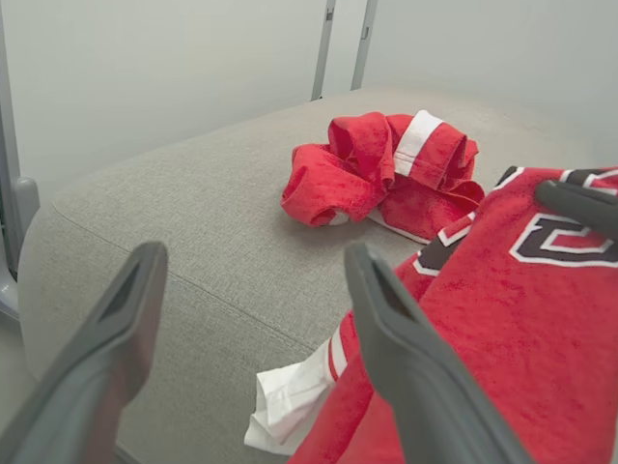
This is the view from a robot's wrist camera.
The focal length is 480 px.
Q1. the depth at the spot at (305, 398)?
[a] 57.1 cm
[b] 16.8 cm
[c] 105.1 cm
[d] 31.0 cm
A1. d

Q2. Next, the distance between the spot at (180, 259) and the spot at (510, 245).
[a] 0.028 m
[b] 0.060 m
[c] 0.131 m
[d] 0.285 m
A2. d

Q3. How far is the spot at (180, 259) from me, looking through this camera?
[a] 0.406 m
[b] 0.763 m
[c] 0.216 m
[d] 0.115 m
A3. a

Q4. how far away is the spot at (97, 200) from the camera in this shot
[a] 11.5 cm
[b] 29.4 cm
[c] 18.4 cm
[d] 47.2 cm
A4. d

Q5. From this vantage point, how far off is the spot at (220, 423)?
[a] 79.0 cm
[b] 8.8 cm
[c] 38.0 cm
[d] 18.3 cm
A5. c

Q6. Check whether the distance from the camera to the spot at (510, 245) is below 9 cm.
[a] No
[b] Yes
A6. a

